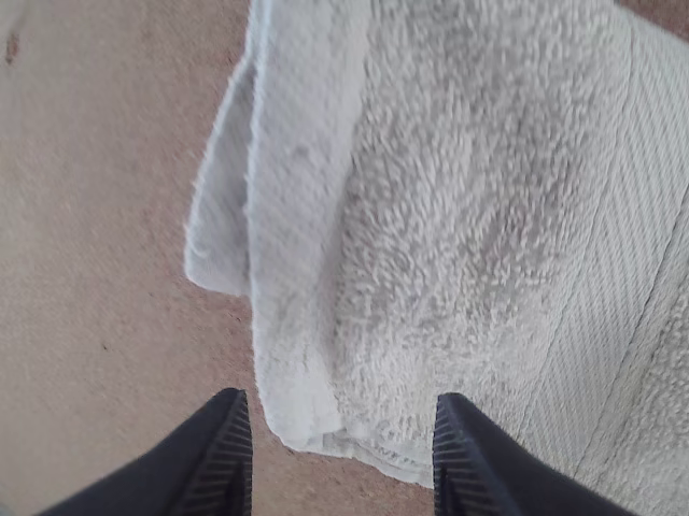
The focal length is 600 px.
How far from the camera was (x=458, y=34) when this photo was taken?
0.459 feet

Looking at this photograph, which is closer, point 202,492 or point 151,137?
point 202,492

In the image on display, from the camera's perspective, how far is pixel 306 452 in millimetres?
170

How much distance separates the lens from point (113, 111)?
0.625 ft

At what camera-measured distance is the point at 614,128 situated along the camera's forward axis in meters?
0.128

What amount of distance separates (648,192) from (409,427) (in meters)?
0.088

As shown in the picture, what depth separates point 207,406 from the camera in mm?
84

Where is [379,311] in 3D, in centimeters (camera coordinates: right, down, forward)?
(0.7, 1.1, 15.7)

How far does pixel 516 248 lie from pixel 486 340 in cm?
2.4

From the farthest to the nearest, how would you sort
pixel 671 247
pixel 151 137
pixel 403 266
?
pixel 151 137 > pixel 403 266 > pixel 671 247

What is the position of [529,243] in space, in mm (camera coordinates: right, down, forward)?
(43, -7, 141)

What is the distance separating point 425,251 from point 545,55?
0.198 feet

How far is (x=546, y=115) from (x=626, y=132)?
0.021 meters

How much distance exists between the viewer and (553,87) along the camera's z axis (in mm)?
134

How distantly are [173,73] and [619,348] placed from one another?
0.158 metres

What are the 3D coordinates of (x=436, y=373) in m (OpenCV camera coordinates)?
(0.022, 0.027, 0.153)

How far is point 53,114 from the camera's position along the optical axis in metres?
0.206

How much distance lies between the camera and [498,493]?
5.7 cm

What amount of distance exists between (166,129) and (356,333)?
91mm

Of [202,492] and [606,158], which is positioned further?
[606,158]

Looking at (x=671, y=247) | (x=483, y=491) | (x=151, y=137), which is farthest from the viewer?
(x=151, y=137)

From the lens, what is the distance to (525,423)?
14.4 centimetres
